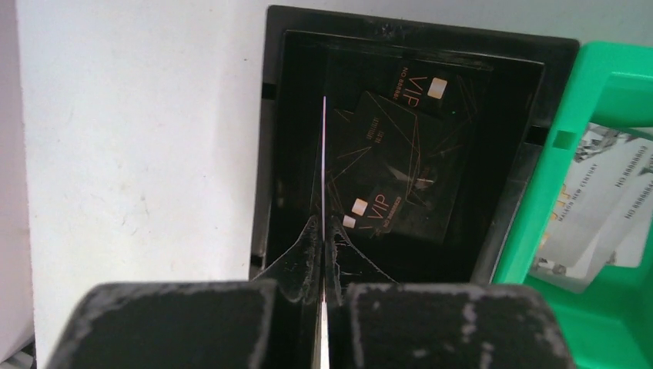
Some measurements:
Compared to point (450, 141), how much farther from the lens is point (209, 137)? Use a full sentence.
The additional distance from the camera to point (209, 137), beyond point (450, 141), is 4.1 cm.
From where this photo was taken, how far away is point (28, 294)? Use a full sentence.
The camera is separated from point (28, 294) by 38.4 cm.
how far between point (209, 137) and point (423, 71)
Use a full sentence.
The vector from point (209, 137) to point (423, 71) has a length of 16.0 cm.
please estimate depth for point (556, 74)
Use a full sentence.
Point (556, 74) has a depth from the camera of 12.3 cm.
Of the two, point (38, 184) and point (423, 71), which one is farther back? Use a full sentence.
Given point (38, 184) and point (423, 71), the farther one from the lens is point (38, 184).
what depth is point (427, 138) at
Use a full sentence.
Point (427, 138) is at a depth of 21.2 cm.
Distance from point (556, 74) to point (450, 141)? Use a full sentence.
distance from point (450, 141) to point (556, 74) is roughly 8.7 cm
